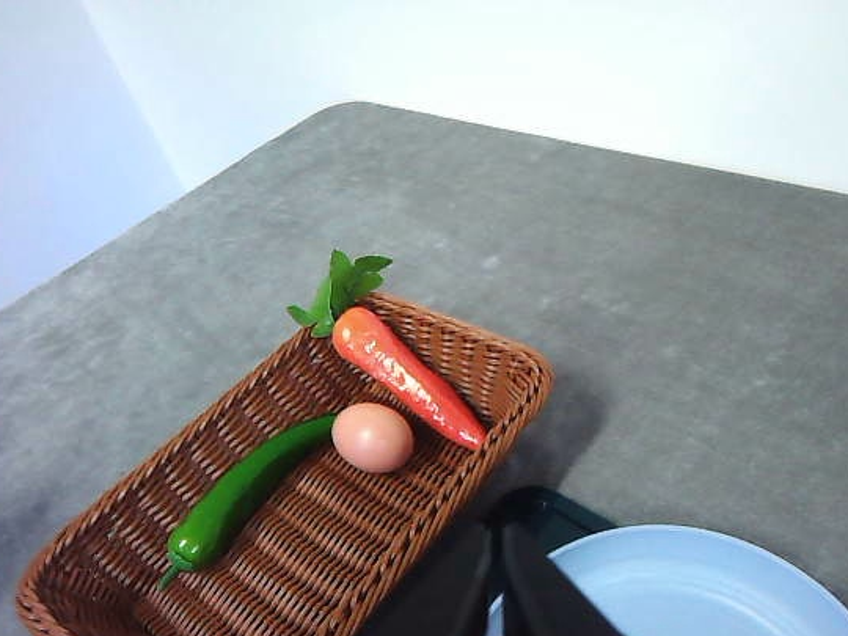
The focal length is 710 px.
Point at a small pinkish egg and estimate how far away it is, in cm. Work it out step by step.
Pixel: (372, 438)
Edge pixels: (336, 420), (410, 457)
Apparent span = sqrt((410 - 336)**2 + (457 - 420)**2) = 83 px
Actual span ~ 5.3 cm
Distance from the camera = focal length * actual span / apparent span = 710 * 5.3 / 83 = 45.3 cm
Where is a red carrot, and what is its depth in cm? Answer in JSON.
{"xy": [405, 376], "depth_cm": 46.6}
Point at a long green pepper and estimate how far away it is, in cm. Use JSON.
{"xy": [242, 492], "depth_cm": 44.0}
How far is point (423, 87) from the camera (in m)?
0.844
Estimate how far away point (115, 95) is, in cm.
123.9
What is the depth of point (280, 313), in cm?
63.7
